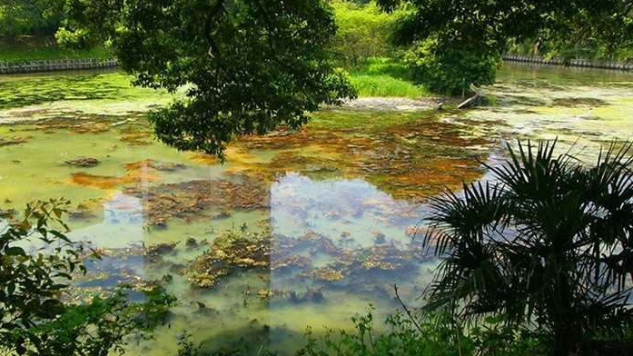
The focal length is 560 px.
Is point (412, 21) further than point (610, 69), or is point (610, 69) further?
point (610, 69)

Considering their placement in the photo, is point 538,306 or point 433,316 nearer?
point 538,306

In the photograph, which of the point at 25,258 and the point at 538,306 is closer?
the point at 25,258

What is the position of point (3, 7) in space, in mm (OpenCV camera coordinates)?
(-17473, -9474, 28870)

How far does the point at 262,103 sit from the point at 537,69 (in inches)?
1345

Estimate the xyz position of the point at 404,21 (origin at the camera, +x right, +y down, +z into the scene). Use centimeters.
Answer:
(90, -164, 571)

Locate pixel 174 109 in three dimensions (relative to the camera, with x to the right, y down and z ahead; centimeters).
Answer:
(-156, -76, 593)

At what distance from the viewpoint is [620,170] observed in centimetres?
328

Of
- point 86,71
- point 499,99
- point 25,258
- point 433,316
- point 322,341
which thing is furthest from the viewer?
point 86,71

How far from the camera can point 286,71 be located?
6.27 meters

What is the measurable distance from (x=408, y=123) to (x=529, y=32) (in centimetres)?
936

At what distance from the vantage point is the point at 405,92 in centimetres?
1974

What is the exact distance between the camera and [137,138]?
12.8 m

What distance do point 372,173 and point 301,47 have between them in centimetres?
441

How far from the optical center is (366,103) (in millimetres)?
18121

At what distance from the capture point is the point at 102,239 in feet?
23.0

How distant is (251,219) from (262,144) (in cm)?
455

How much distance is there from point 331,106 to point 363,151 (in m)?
5.72

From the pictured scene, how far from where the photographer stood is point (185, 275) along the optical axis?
20.3 feet

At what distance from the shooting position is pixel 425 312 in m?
3.70

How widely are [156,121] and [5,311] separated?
11.6 feet

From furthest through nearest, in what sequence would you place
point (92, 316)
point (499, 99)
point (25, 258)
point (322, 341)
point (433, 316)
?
point (499, 99) > point (322, 341) > point (433, 316) > point (92, 316) > point (25, 258)

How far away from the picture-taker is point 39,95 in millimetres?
19748
